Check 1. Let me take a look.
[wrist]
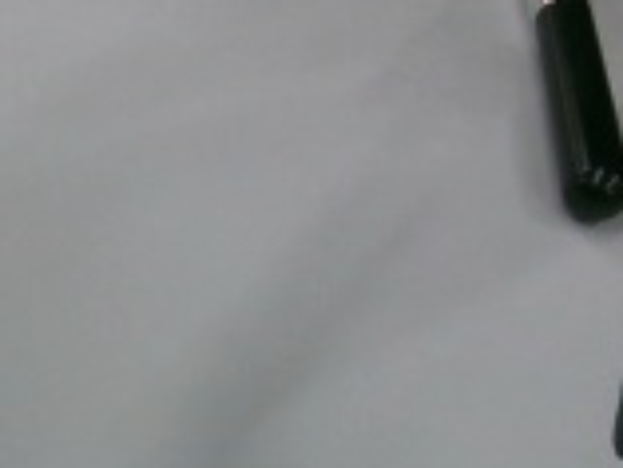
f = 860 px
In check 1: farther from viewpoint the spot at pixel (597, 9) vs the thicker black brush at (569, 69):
The spot at pixel (597, 9)
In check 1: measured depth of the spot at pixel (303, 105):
0.256 m
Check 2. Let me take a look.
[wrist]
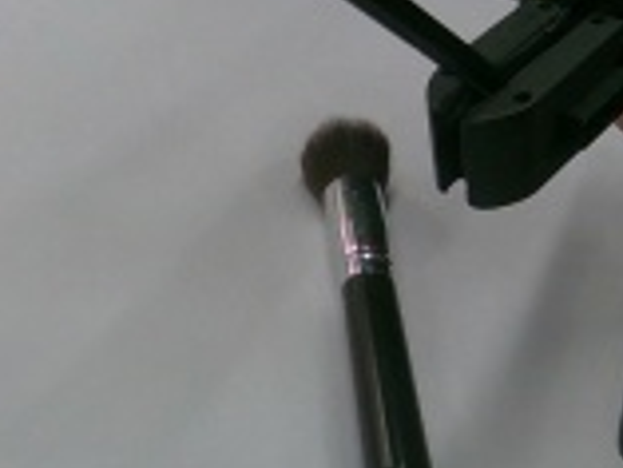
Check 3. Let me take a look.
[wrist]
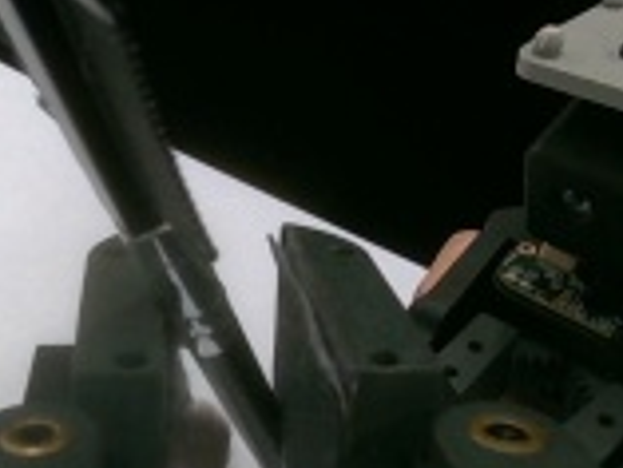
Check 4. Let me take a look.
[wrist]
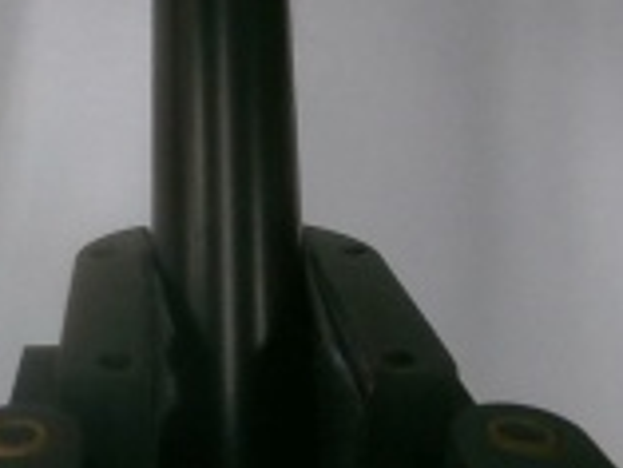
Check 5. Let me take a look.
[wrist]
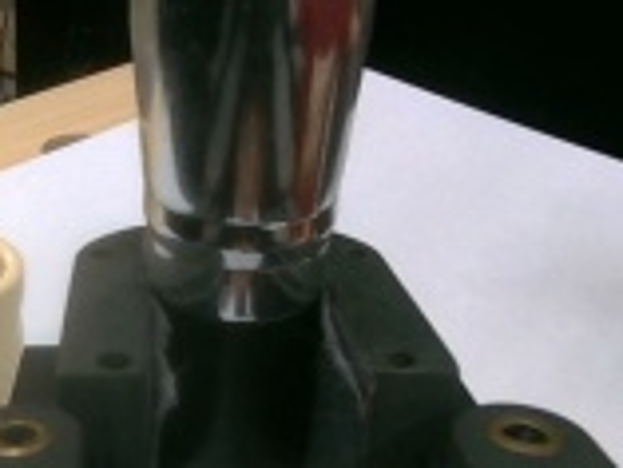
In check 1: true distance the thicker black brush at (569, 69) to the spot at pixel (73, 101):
0.140 m
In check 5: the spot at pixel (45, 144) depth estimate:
0.539 m
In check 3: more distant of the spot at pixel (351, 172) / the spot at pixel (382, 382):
The spot at pixel (351, 172)
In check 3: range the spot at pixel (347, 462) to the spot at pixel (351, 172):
0.963 m
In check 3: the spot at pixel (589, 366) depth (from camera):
0.201 m
